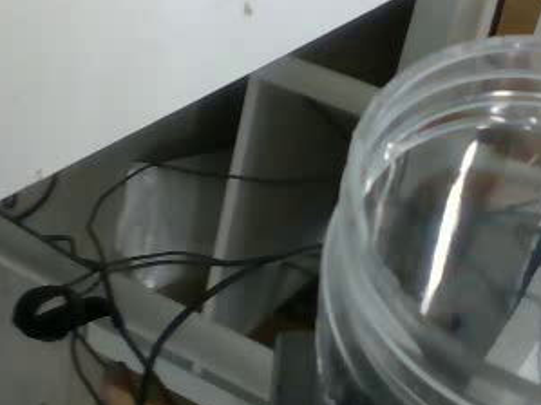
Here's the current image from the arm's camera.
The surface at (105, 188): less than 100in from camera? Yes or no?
yes
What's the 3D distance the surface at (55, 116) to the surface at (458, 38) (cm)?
around 86.6cm
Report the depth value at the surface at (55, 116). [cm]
around 51.1cm
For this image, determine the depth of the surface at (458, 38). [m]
around 1.300m
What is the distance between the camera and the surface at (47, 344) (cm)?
around 162.6cm
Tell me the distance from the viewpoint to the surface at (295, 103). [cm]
around 152.7cm
